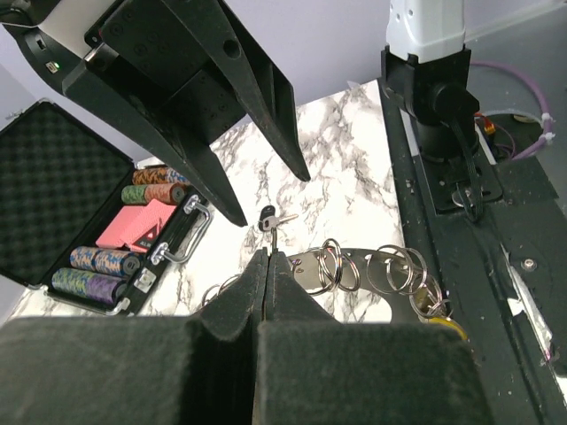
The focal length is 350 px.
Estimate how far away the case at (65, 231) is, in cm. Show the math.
Actual span ≈ 30.0 cm
Edges: (31, 289), (116, 149)
Apparent span = √((116 - 31)² + (289 - 149)²) = 164 px
Depth = focal length · actual span / apparent span = 350 · 30.0 / 164 = 64.0 cm
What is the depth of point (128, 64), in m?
0.19
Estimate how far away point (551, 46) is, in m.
0.49
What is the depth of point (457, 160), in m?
0.41
